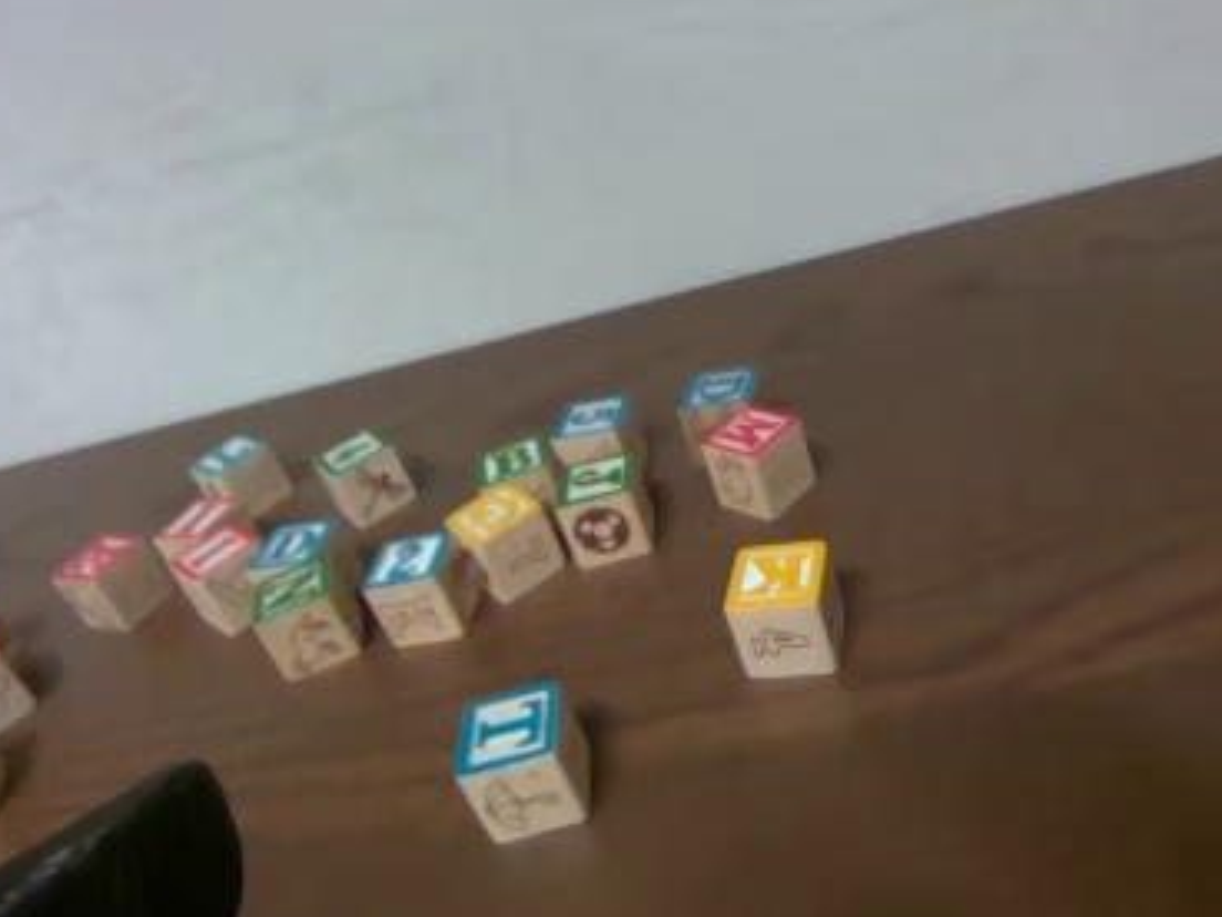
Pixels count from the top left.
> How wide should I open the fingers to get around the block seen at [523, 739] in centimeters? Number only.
4
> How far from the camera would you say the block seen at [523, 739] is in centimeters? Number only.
31
